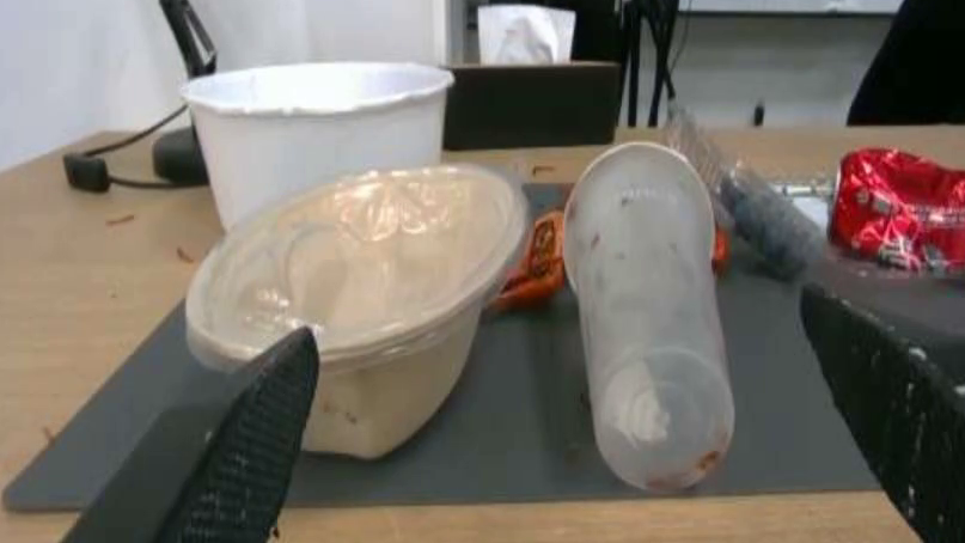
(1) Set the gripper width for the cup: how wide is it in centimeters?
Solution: It's about 6.1 cm across.
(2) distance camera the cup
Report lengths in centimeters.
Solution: Depth: 23.7 cm.
